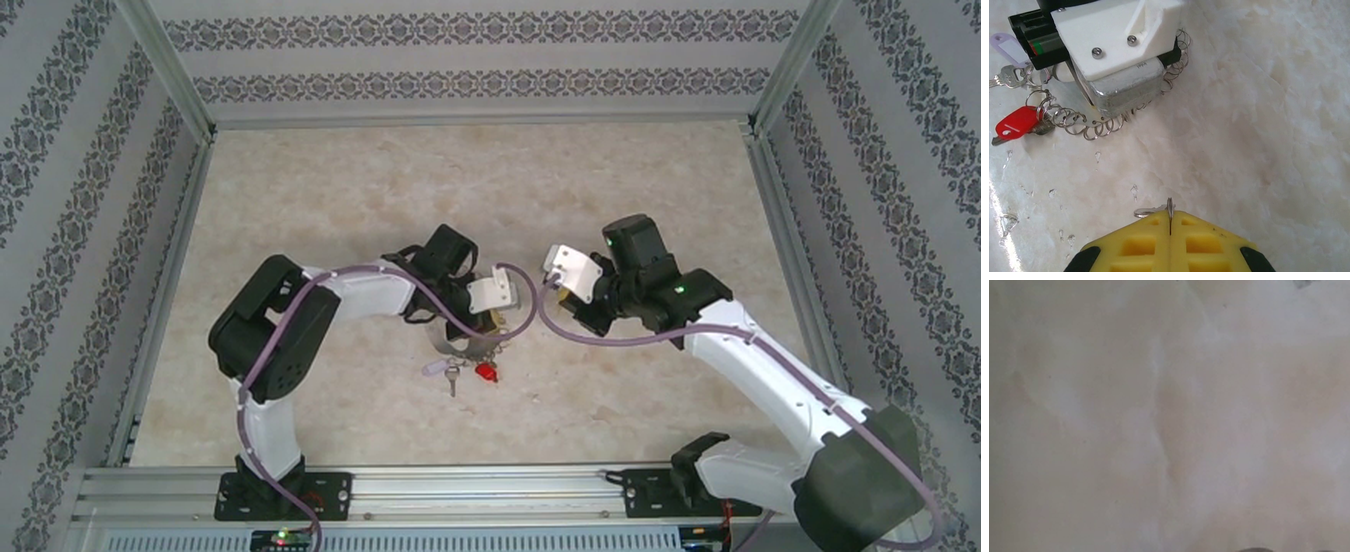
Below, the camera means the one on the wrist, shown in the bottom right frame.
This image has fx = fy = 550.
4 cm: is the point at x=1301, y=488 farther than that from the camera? Yep
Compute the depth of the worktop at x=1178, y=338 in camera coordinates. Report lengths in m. 0.117 m
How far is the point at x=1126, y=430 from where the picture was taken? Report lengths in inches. 4.4 in
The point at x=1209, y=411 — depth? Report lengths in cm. 11.2 cm
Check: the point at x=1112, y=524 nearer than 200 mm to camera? Yep
